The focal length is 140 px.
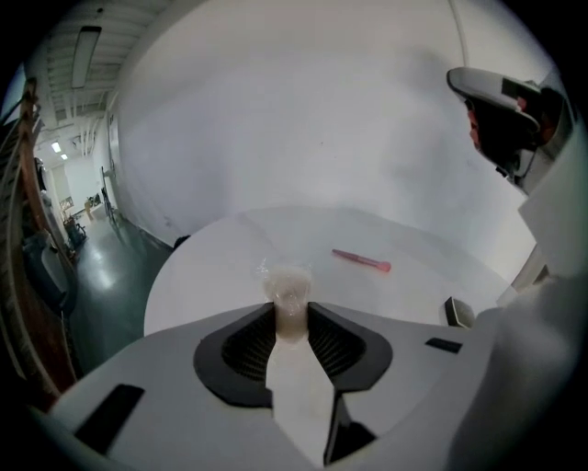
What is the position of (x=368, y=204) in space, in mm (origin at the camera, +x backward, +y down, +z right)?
(-479, -115, 291)

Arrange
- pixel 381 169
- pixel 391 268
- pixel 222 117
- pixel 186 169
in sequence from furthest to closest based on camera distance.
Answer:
pixel 186 169
pixel 222 117
pixel 381 169
pixel 391 268

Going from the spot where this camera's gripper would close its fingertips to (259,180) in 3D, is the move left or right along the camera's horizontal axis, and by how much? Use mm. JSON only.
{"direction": "left", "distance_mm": 150}

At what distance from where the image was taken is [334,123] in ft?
1.258

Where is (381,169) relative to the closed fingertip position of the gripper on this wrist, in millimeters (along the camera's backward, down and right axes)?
(-294, -280, 302)

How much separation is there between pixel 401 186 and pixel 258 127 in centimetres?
58.6

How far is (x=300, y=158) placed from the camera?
47.9 centimetres

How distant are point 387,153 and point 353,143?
0.120 metres

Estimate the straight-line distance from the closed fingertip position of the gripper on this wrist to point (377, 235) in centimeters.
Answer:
35.2

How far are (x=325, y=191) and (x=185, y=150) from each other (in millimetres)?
837

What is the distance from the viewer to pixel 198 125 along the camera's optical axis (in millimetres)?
525

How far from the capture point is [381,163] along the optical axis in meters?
0.394

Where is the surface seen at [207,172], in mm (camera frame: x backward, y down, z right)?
(-644, -338, -457)

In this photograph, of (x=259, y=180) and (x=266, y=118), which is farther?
(x=259, y=180)

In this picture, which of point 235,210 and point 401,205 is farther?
point 235,210

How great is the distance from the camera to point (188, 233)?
97.3 cm

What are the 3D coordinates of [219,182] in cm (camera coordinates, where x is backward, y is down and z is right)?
(-64.9, -27.4, -37.9)

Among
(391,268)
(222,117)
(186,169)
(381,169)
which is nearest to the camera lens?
(391,268)

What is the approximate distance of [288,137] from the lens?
453 millimetres

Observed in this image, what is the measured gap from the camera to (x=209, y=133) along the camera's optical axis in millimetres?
534

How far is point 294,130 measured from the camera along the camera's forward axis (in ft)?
1.425

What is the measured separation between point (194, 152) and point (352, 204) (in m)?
0.855

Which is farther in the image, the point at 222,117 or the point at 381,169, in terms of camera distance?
the point at 222,117

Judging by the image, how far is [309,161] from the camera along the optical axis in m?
0.475

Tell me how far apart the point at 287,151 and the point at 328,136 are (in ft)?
0.529

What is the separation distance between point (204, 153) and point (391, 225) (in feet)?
3.018
